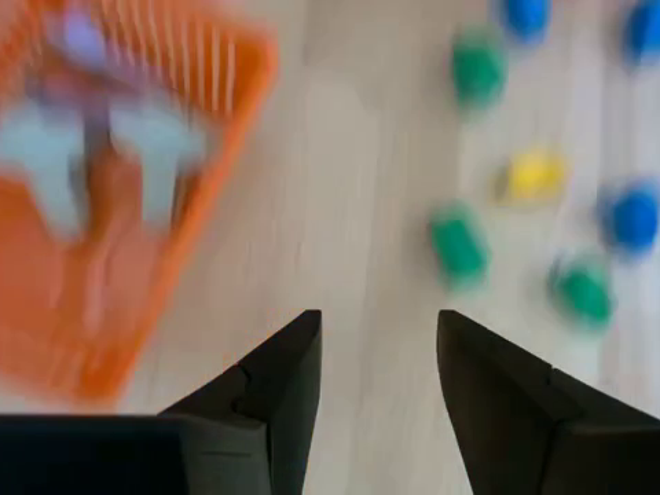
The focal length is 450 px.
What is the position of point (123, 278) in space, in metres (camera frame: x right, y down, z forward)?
(-0.096, 0.014, 0.206)

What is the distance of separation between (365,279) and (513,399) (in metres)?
0.164

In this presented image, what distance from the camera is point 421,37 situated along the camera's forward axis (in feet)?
0.836

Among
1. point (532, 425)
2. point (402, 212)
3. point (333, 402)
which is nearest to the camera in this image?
point (532, 425)

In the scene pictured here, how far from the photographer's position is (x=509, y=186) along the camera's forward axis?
0.838 ft

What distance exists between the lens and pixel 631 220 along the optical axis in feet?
0.832

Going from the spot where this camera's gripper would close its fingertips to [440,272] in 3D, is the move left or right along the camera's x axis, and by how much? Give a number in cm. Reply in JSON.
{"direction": "right", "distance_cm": 4.8}

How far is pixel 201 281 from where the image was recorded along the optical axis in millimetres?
214

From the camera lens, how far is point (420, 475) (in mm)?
223

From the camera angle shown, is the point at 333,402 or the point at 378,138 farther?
the point at 378,138

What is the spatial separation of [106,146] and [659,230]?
0.301m

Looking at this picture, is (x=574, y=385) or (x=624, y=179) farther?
(x=624, y=179)

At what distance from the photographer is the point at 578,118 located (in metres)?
0.271

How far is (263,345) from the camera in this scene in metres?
0.083

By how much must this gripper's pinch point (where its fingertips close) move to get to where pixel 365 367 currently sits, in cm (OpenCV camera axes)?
(0.6, 4.1, 11.6)

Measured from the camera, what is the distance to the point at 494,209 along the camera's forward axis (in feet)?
0.825

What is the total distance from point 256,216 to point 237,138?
5.7 cm

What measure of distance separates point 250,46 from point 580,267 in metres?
0.215

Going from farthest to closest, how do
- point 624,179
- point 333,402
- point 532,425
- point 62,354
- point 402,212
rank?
point 624,179
point 402,212
point 333,402
point 62,354
point 532,425

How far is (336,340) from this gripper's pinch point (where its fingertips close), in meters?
0.118

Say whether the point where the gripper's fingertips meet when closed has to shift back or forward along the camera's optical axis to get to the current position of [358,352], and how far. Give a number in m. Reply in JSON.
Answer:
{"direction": "forward", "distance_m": 0.116}

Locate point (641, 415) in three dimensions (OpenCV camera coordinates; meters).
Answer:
(0.043, 0.023, 0.060)

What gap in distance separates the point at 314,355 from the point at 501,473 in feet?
0.125

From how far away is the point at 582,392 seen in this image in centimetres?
6.5

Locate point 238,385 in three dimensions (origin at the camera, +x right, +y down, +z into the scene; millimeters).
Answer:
(-14, 21, 67)

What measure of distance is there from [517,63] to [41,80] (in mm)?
255

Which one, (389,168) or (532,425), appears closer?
(532,425)
